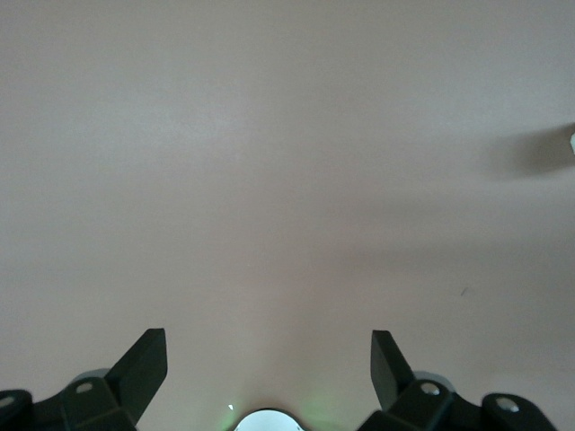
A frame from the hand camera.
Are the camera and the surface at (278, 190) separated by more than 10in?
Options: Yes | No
Yes

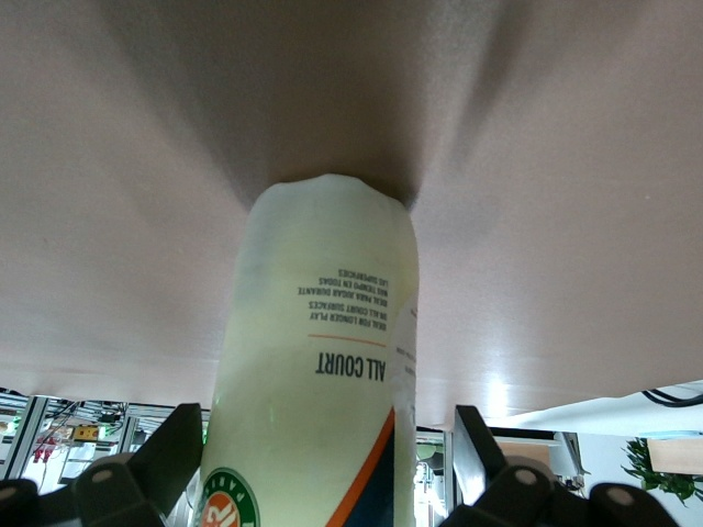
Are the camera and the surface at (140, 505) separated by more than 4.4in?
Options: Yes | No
No

